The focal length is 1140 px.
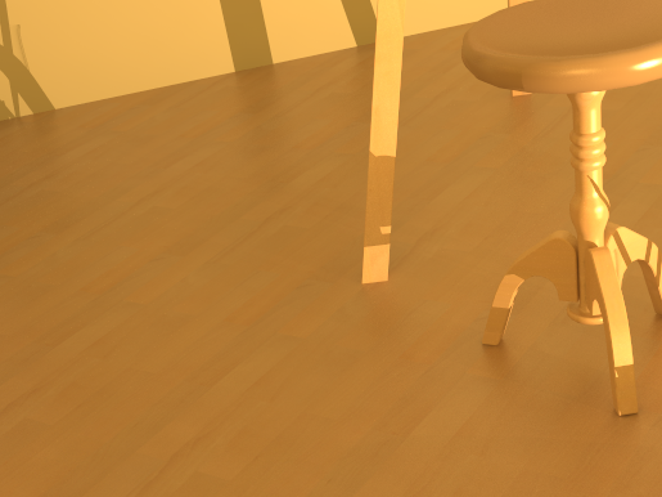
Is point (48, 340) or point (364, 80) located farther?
point (364, 80)

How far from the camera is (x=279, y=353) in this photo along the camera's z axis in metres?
2.03

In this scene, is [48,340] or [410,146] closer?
[48,340]

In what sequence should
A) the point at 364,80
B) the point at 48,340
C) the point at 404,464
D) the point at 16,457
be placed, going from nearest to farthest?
the point at 404,464
the point at 16,457
the point at 48,340
the point at 364,80

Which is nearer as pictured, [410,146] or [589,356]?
[589,356]

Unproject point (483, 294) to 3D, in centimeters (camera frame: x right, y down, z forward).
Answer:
(28, 9, 212)

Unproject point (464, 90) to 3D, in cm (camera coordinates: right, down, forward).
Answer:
(36, -43, 317)

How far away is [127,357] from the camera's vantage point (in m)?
2.10

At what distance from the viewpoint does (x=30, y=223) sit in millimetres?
2758

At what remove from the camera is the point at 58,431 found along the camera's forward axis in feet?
6.23

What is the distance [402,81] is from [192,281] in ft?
3.98

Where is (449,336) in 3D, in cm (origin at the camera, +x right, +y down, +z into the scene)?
(21, 16, 200)

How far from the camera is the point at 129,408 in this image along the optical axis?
76.1 inches

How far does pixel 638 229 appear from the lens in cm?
227

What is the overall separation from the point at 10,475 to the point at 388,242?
2.74 ft

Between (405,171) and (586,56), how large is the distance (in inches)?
47.3

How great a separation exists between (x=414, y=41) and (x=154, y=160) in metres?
1.05

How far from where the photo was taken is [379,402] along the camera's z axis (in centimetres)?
185

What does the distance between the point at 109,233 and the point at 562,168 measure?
3.41ft

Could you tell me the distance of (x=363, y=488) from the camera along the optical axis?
5.41ft

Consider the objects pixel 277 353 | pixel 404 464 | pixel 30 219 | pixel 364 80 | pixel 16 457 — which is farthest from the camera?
pixel 364 80

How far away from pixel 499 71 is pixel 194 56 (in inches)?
85.2

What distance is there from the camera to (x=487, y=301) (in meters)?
2.10
